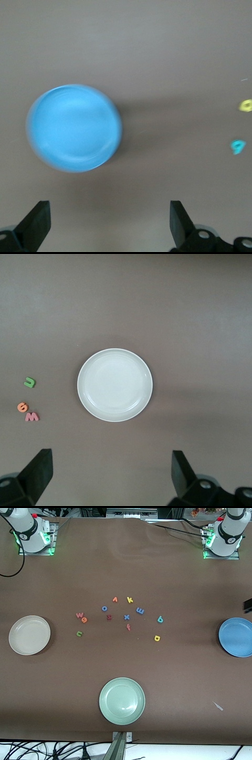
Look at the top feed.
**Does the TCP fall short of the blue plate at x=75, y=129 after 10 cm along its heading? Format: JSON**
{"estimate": true}

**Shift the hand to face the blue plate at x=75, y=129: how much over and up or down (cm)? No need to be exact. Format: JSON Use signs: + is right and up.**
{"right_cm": -10, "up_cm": 3}

